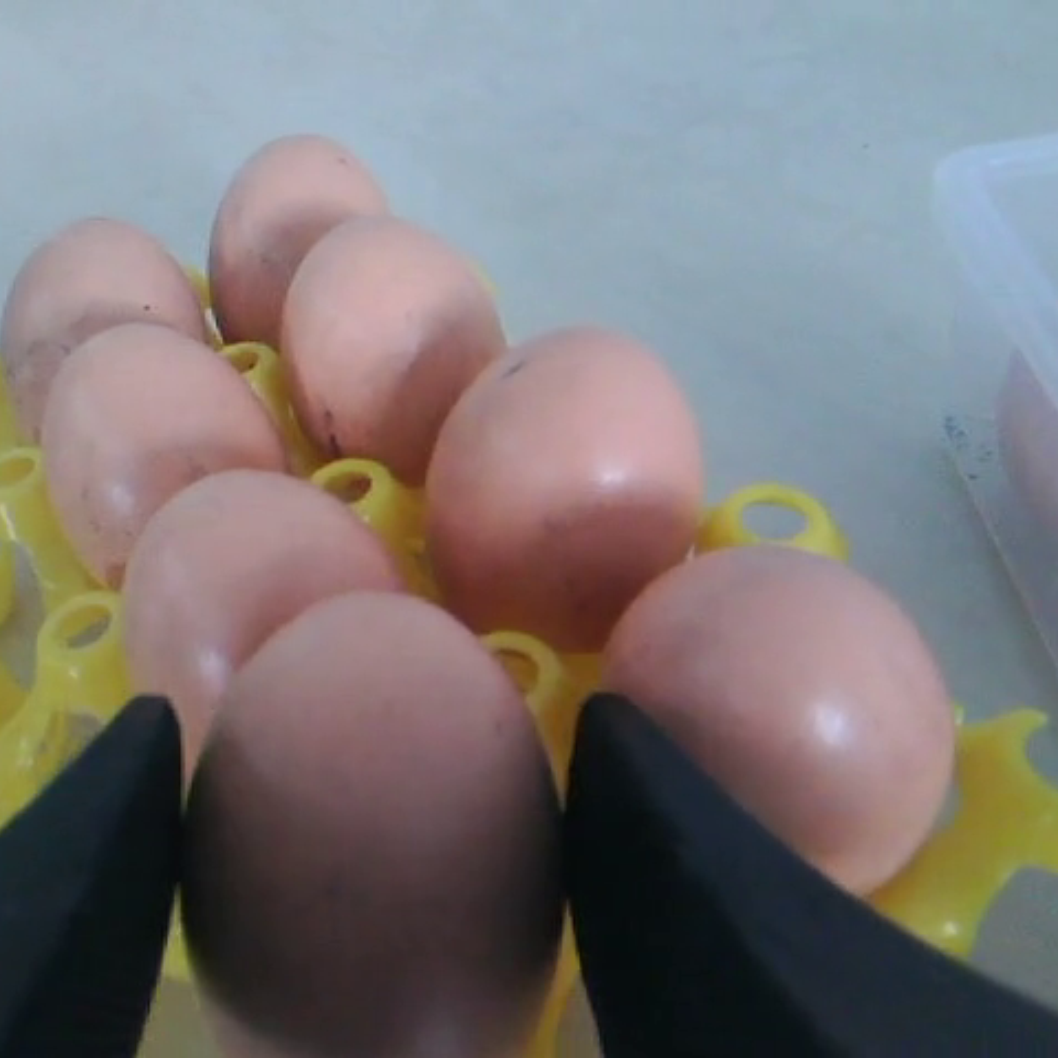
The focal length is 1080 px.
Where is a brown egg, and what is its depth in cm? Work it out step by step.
Pixel: (373, 882)
Endpoints: (188, 825), (558, 825)
Apparent size = 558 - 188 = 370 px
Actual size ≈ 3.6 cm
Distance from the camera = focal length · actual size / apparent size = 1080 · 3.6 / 370 = 10.5 cm
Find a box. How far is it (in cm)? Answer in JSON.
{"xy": [1015, 203], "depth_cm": 21.5}
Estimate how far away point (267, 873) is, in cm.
9.8
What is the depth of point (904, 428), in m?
0.239
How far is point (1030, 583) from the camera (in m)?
0.201
